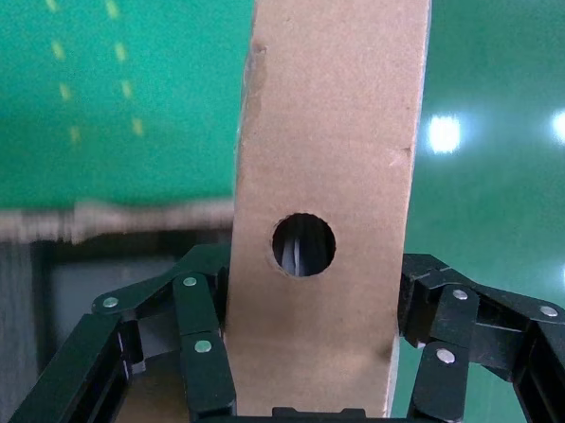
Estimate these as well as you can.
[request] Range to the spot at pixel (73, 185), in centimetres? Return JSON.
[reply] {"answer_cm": 51.2}
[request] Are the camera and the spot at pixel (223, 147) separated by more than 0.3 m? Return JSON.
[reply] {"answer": true}
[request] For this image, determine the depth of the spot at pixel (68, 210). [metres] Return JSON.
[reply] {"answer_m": 0.510}
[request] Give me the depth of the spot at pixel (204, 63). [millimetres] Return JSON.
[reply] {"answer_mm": 561}
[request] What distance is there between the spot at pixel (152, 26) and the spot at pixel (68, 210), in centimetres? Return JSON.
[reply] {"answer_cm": 26.0}
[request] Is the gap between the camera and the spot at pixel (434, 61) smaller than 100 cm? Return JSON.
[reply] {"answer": true}
